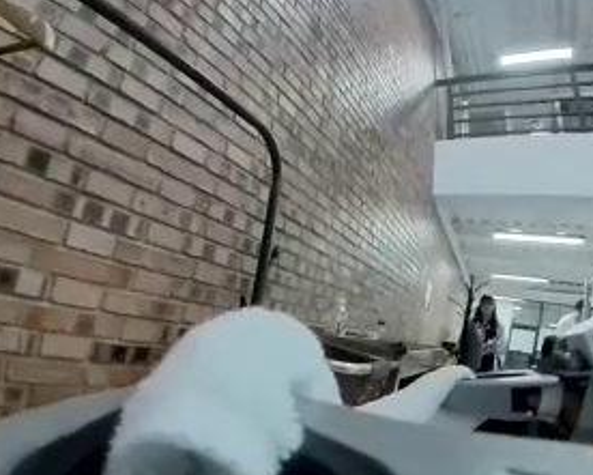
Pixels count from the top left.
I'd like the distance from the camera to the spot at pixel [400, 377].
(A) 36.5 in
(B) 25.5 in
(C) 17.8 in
A
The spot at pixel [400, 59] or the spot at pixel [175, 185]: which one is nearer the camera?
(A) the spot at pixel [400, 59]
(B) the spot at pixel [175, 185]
B
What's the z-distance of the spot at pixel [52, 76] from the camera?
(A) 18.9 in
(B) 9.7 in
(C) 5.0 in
A
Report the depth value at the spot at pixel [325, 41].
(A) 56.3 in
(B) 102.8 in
A
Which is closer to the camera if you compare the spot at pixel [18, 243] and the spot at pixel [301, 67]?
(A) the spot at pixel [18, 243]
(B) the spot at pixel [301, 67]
A
